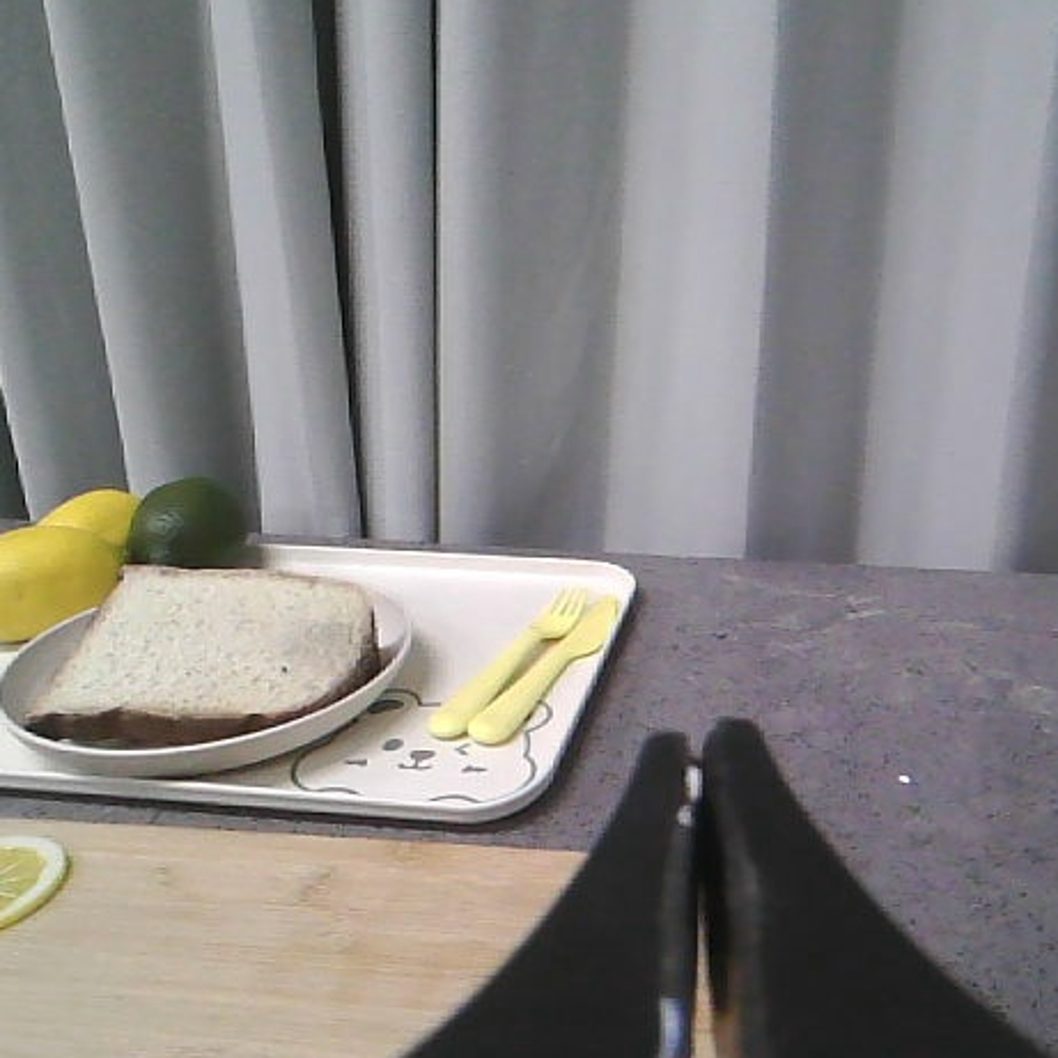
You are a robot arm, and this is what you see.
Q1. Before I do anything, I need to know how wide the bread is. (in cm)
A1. approximately 14 cm

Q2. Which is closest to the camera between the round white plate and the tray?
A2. the round white plate

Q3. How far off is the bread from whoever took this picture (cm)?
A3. approximately 55 cm

